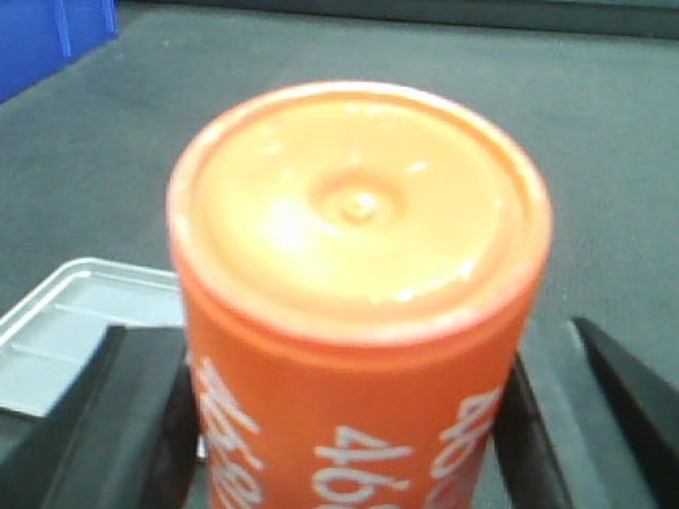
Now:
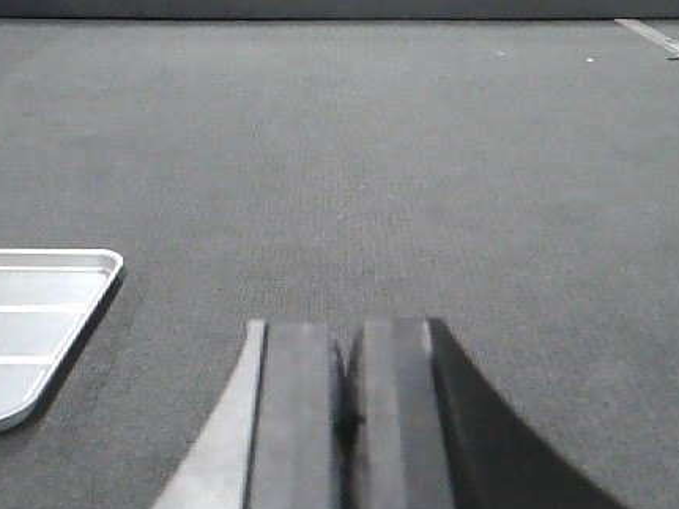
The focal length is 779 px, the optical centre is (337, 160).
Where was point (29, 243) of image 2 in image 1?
hidden
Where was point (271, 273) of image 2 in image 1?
hidden
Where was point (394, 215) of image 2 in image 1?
[619, 302]
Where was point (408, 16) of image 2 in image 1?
[654, 35]
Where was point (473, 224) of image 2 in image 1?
out of view
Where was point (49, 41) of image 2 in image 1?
[304, 44]
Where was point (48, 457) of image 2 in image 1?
hidden
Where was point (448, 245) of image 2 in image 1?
[671, 348]
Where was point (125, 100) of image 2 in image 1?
hidden
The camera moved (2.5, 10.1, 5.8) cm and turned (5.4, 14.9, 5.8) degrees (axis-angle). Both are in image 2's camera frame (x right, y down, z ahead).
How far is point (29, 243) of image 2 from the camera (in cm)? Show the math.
Same point in image 1: hidden, so can't triangulate
Depth ≈ 46.8 cm
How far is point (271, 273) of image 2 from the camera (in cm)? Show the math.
Same point in image 1: hidden, so can't triangulate
Depth ≈ 43.3 cm
